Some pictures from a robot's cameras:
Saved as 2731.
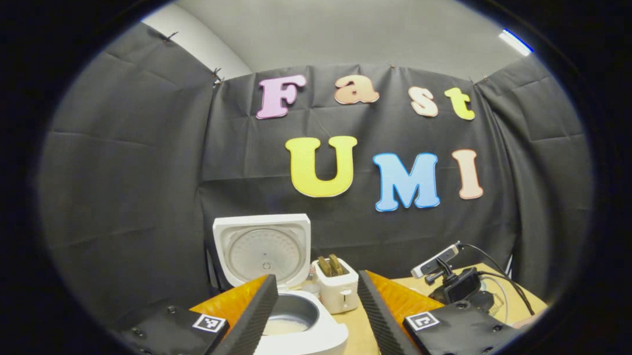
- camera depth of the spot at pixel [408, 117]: 92.3 cm
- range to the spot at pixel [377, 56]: 175.9 cm
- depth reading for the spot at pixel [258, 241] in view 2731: 43.6 cm
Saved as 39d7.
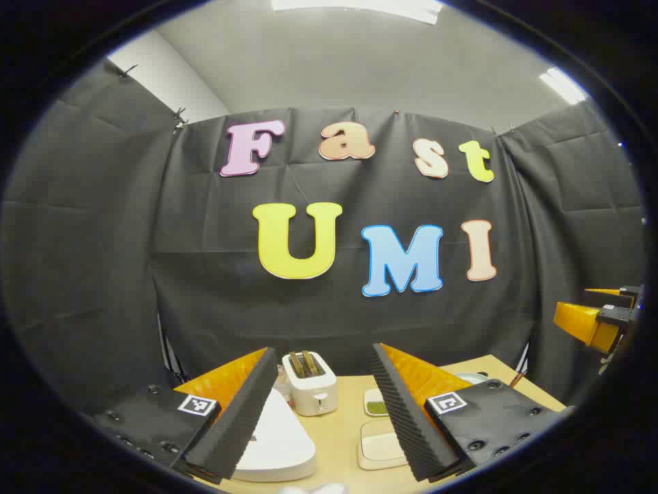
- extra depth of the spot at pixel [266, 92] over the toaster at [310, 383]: 120.5 cm
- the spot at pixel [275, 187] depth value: 88.1 cm
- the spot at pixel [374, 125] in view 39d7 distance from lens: 93.3 cm
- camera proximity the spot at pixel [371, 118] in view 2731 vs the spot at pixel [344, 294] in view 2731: the spot at pixel [344, 294] in view 2731
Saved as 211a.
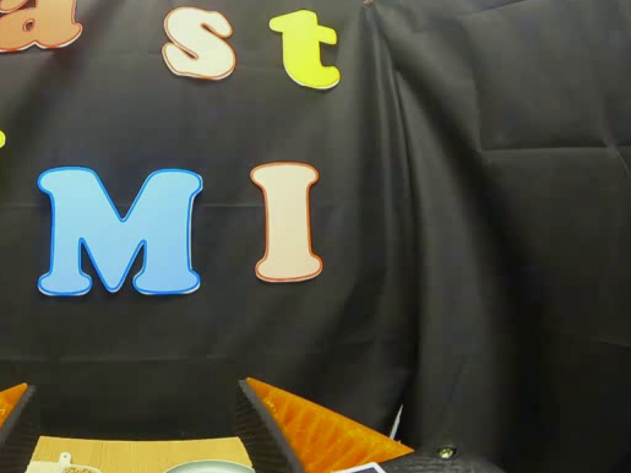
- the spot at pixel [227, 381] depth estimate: 86.5 cm
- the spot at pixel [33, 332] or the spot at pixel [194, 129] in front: the spot at pixel [33, 332]
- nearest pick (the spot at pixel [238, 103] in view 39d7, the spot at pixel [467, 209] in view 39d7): the spot at pixel [467, 209] in view 39d7
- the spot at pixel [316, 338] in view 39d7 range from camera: 83.4 cm
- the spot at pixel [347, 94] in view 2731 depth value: 99.0 cm
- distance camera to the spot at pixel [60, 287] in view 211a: 67.6 cm
